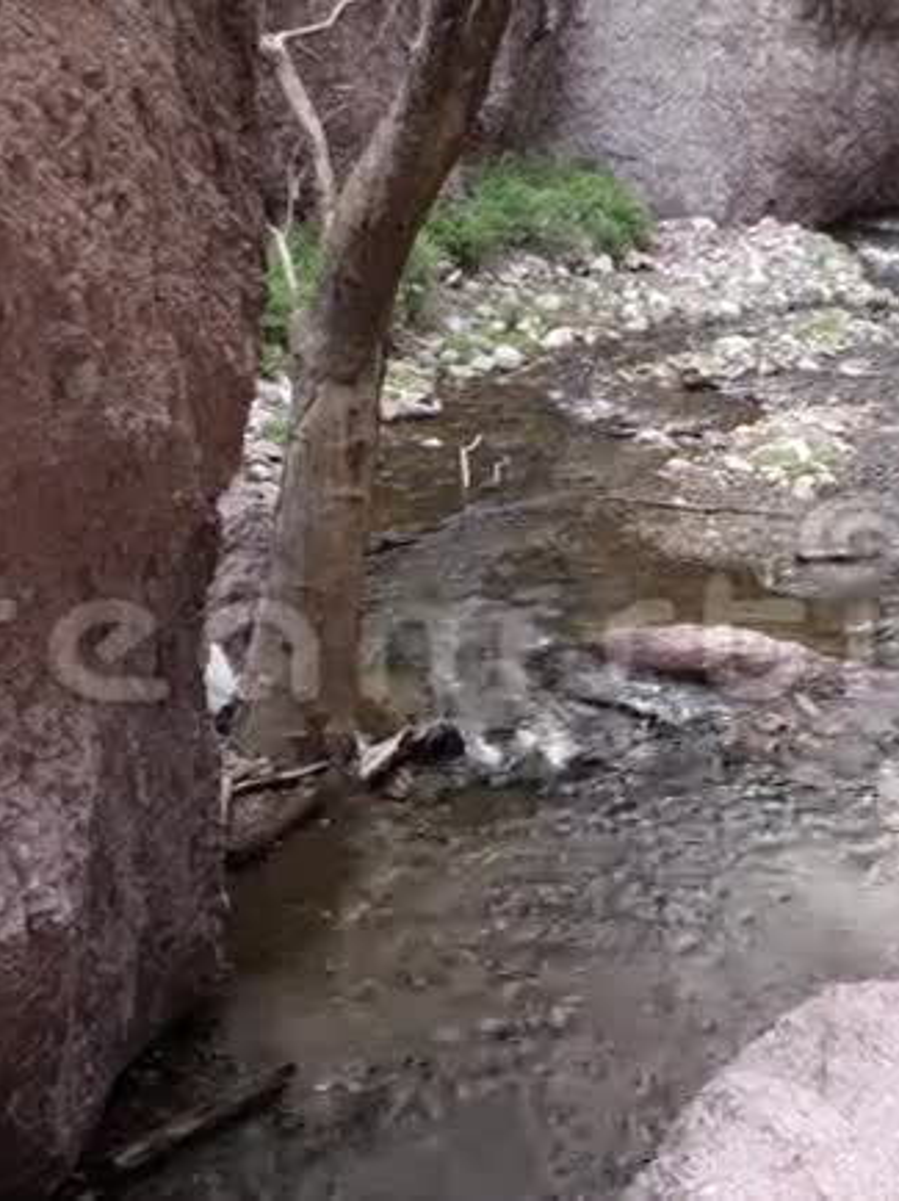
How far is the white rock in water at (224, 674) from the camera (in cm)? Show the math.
Edge pixels: (212, 642), (222, 714)
Real size ~ 23.2 cm
Apparent size = sqrt((222 - 212)**2 + (714 - 642)**2) = 73 px
Focal length ~ 1590 px
Depth = focal length * real size / apparent size = 1590 * 23.2 / 73 = 505.3 cm
